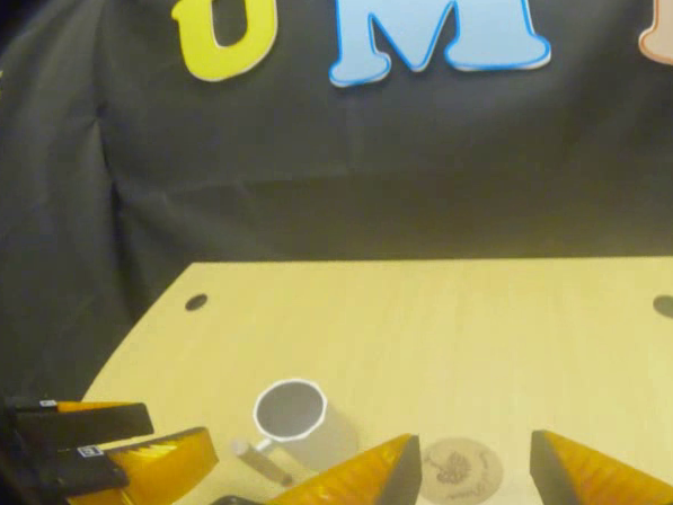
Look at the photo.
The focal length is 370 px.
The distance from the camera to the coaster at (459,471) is 10 in.
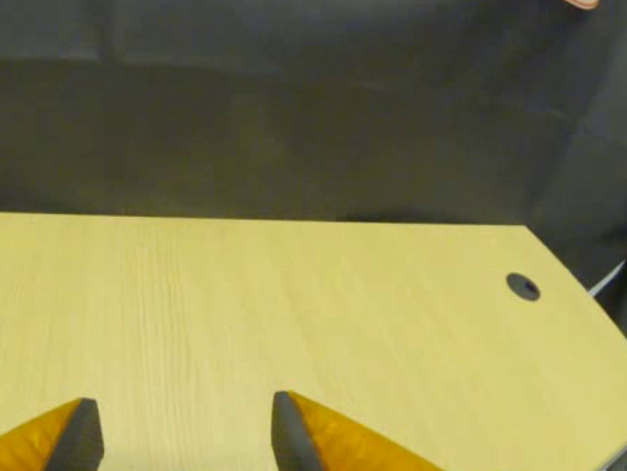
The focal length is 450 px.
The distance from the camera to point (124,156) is 19 in.
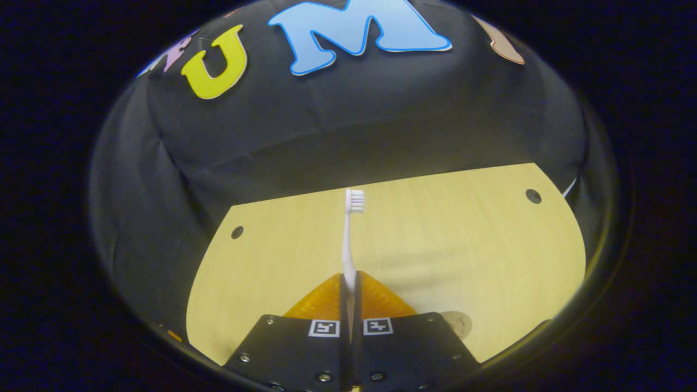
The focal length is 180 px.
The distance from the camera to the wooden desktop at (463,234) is 10 in.
